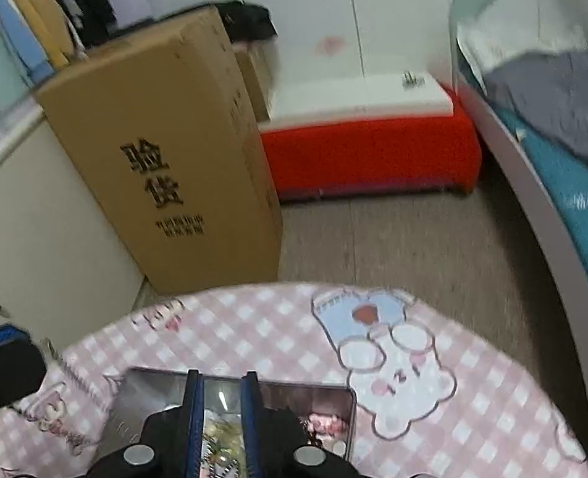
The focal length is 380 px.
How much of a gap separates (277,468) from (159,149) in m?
0.900

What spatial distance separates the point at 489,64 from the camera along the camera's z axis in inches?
42.30

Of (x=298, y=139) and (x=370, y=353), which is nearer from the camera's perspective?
(x=370, y=353)

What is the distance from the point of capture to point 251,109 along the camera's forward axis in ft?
3.623

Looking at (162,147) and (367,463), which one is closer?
(367,463)

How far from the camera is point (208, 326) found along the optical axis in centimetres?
30.3

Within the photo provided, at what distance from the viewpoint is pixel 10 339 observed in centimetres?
8.1

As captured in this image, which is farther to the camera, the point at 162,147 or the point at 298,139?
the point at 298,139

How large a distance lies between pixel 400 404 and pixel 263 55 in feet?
4.451

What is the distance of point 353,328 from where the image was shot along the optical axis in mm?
278

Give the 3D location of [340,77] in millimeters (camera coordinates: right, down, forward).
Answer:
(201, -631, 1403)

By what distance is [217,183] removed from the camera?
37.67 inches

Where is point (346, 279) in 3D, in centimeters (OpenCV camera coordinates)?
(16.8, 12.6, 120.6)

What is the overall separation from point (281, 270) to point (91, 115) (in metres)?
0.768

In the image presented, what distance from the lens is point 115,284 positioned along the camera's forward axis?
107.0cm

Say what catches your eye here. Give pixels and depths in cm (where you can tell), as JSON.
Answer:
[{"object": "red storage box", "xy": [367, 151], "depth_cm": 124.5}, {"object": "cabinet", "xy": [21, 256], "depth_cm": 70.8}, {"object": "metal jewelry box", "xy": [133, 392], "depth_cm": 20.8}, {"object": "tall cardboard carton", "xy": [170, 176], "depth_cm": 93.0}, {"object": "thin chain", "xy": [78, 379]}, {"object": "round pink checked table", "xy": [487, 441], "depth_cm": 20.0}]

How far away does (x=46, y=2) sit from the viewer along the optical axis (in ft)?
2.549

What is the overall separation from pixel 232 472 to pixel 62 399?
0.176 m
